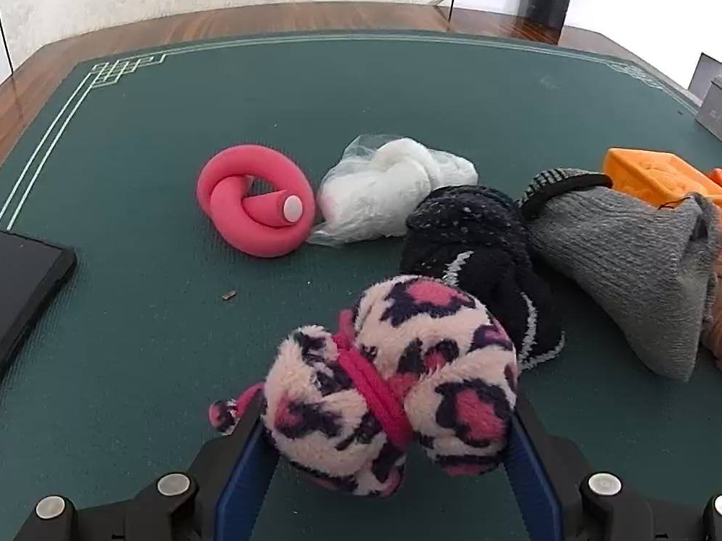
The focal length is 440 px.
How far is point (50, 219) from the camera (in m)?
0.200
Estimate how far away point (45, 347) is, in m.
0.148
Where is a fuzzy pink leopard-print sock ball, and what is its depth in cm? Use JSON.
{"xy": [391, 381], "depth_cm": 9.7}
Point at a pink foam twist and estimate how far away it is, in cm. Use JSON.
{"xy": [257, 200], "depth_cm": 18.9}
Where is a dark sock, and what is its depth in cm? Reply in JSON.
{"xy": [478, 243], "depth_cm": 16.1}
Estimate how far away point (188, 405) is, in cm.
14.5
